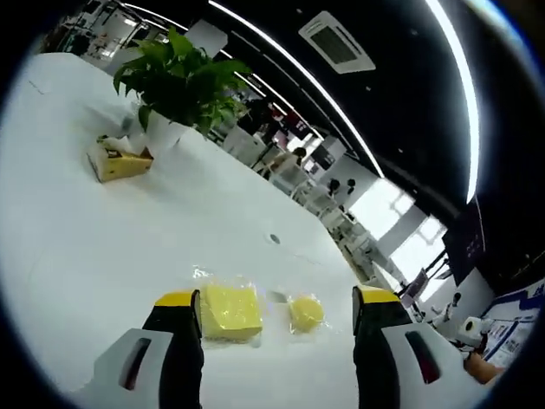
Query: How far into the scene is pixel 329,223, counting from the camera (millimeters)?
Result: 4794
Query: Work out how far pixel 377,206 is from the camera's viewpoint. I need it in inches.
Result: 204.4
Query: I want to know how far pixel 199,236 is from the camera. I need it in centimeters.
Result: 34.7
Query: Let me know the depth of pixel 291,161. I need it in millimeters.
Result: 2675
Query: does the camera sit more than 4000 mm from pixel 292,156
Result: nope
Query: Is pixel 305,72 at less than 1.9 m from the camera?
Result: nope
